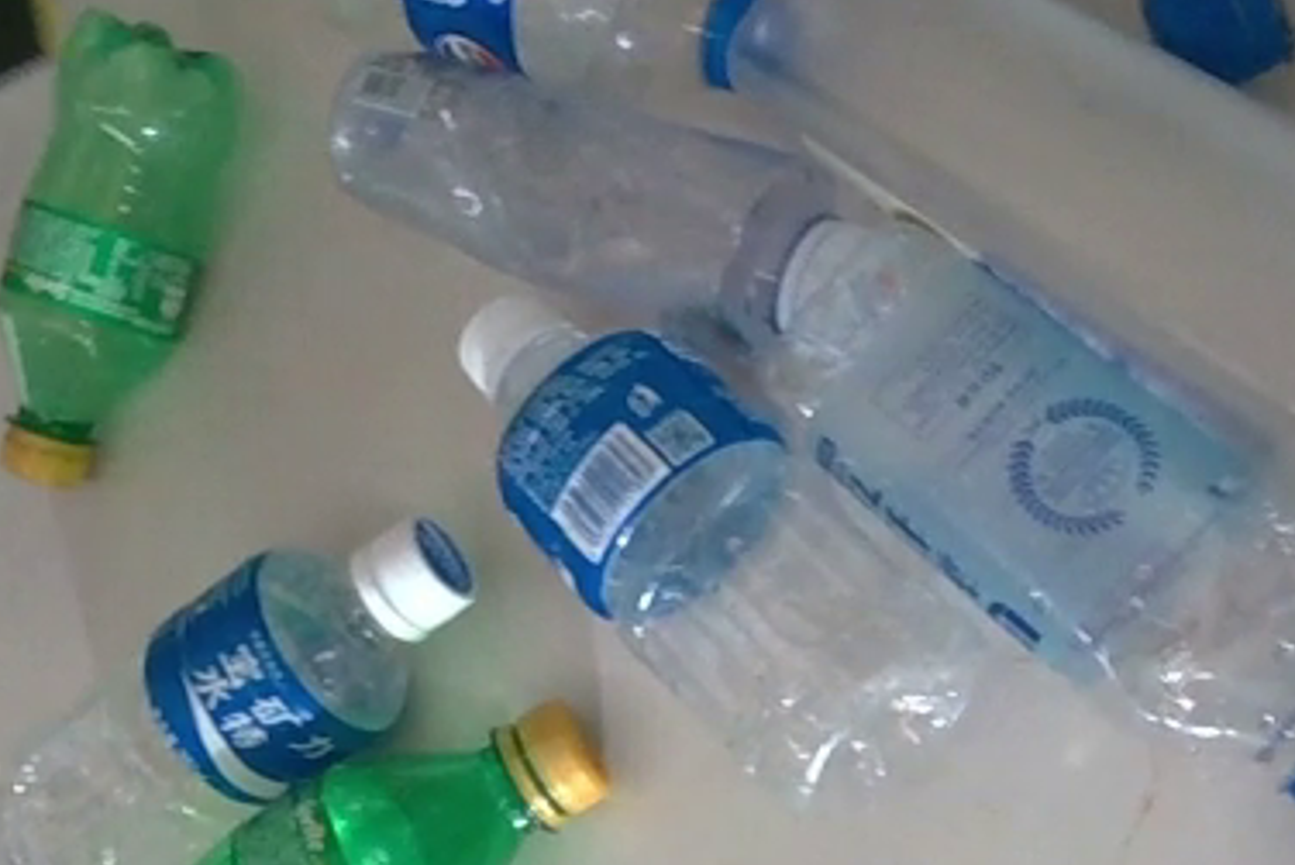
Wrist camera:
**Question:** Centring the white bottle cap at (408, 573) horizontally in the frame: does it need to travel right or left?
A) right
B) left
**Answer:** A

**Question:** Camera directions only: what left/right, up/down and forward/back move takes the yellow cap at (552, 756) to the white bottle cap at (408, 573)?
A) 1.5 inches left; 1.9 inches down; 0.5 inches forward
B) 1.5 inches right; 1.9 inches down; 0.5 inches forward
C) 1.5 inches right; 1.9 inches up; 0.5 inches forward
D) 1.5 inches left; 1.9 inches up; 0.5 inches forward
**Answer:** D

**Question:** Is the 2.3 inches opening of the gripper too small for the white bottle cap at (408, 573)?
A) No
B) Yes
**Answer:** A

